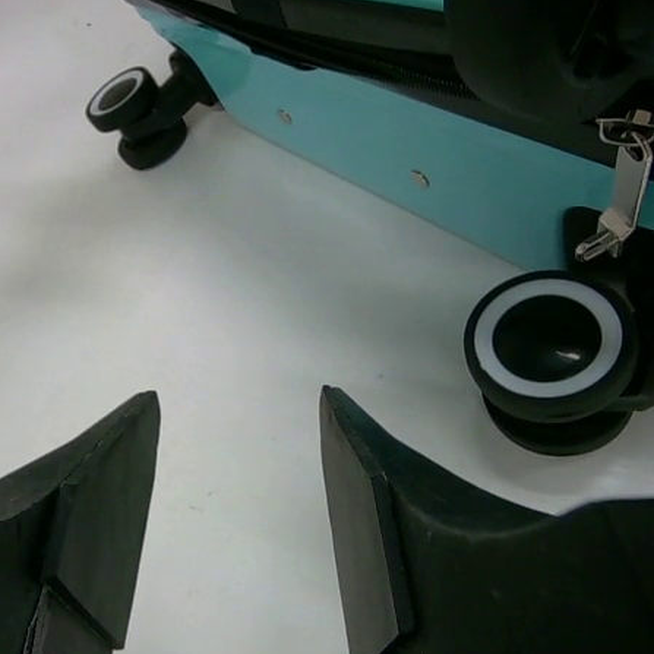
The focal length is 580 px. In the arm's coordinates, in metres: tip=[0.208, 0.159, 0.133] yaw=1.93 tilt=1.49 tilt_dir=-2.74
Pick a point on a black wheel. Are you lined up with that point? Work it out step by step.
Black wheel: pixel (125, 100)
Where the gripper would land if lowered vertically: (352, 512)
Error right in the picture: about -0.098 m
Error up in the picture: about 0.245 m
Picture right, in the arm's axes = (cos(yaw), sin(yaw)) = (cos(1.93), sin(1.93)) = (-0.352, 0.936)
Picture up, in the arm's axes = (-sin(yaw), cos(yaw)) = (-0.936, -0.352)
Move = error right * picture right + error up * picture up = -0.098 * (-0.352, 0.936) + 0.245 * (-0.936, -0.352) = (-0.195, -0.178) m
Goal = tip + move = (0.208, 0.159) + (-0.195, -0.178) = (0.013, -0.019) m
Length of the move = sqrt((-0.195)^2 + (-0.178)^2) = 0.264 m
Lined up (within 0.02 m)? 0.264 >= 0.02, so no
